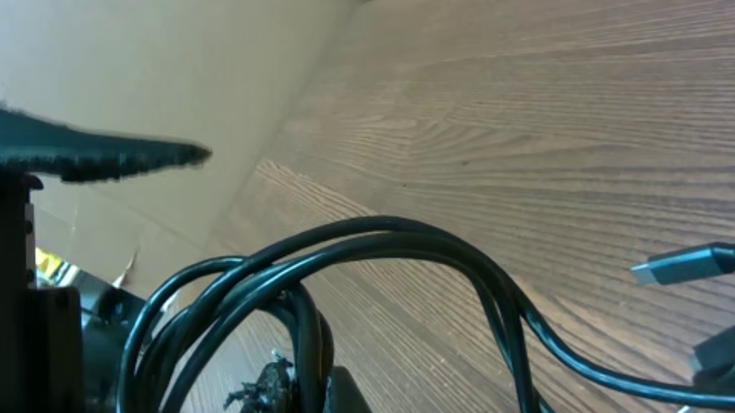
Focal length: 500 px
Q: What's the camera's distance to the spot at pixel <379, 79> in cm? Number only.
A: 76.2
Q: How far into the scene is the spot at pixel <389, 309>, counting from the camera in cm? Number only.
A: 47.2
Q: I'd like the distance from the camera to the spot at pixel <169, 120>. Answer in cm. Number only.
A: 91.7
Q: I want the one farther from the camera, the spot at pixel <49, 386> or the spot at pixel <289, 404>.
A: spot at pixel <49, 386>
